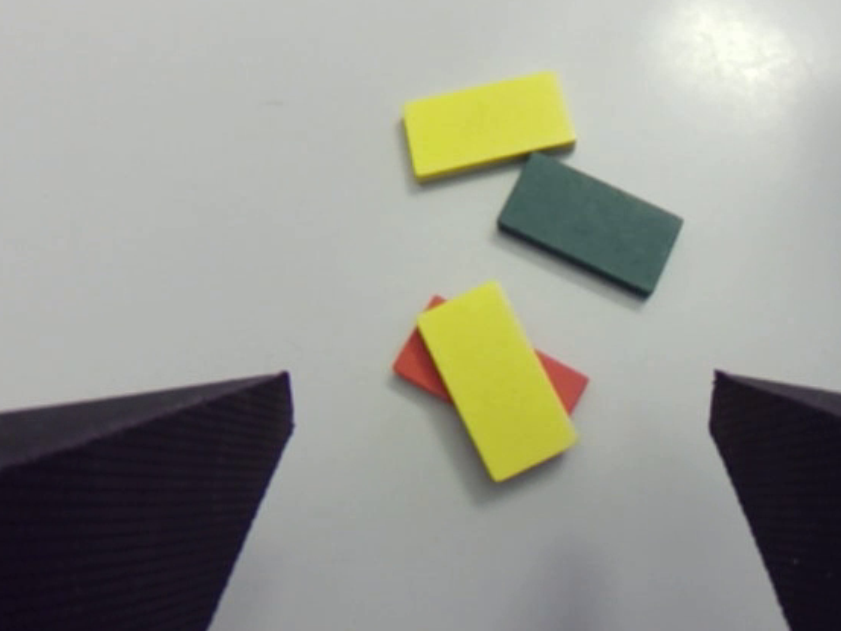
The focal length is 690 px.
Does the green brick at pixel column 589, row 221 measure wider than 0.011m across?
[1] No [2] Yes
Answer: 2
the yellow brick at pixel column 496, row 382 how wide
[1] 0.011m [2] 0.021m [3] 0.039m
Answer: 2
How long is the green brick at pixel column 589, row 221 physically?
[1] 0.062m [2] 0.042m
Answer: 2
What's the length of the vector from the yellow brick at pixel column 496, row 382 to the red brick at pixel column 415, row 364?
[1] 0.005m [2] 0.020m [3] 0.010m [4] 0.003m
Answer: 2
What's the z-distance of the red brick at pixel column 415, row 364 from the camera?
[1] 0.344m [2] 0.746m [3] 1.617m [4] 0.159m
Answer: 4
